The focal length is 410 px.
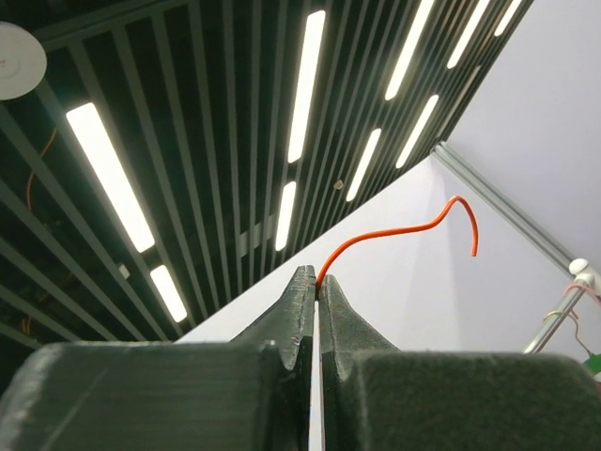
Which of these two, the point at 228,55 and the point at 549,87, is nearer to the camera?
the point at 549,87

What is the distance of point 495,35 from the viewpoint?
148.55 inches

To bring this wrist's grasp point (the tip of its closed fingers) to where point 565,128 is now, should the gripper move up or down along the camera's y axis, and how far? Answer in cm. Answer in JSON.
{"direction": "up", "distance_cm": 20.8}

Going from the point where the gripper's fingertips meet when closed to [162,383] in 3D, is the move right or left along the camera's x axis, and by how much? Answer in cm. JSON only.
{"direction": "left", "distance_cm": 1.8}

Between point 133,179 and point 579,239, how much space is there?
74.23 inches

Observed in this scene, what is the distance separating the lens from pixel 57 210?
193.3 centimetres

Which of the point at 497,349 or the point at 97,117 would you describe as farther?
the point at 97,117

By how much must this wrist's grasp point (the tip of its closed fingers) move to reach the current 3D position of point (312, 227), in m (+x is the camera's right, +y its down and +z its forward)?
(0.119, 0.005, 4.060)

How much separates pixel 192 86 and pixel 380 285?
1449 millimetres

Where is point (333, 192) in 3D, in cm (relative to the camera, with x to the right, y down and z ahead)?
(32.7, -32.3, 394.1)

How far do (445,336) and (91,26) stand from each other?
1351 millimetres

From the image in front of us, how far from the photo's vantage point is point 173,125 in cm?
195.0

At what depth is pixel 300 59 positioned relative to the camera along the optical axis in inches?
86.39

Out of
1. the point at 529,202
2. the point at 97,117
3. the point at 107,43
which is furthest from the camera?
the point at 97,117

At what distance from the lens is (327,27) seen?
2.21 meters

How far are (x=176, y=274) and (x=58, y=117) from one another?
1.66 metres

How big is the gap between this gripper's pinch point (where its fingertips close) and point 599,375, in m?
0.66

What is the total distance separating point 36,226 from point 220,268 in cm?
172.1

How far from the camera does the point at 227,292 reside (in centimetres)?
391.8

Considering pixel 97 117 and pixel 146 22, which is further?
pixel 97 117

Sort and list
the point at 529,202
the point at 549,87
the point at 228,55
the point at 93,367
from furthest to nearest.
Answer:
the point at 228,55
the point at 529,202
the point at 549,87
the point at 93,367

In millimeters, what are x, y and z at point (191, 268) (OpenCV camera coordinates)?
(-824, 323, 3104)

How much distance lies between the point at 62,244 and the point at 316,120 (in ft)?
5.63

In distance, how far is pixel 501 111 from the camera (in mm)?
838

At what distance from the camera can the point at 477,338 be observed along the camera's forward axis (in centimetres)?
79.0

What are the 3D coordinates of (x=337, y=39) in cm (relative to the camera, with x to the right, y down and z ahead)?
(21.6, -107.0, 233.5)

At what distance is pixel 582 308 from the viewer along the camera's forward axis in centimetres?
82.9
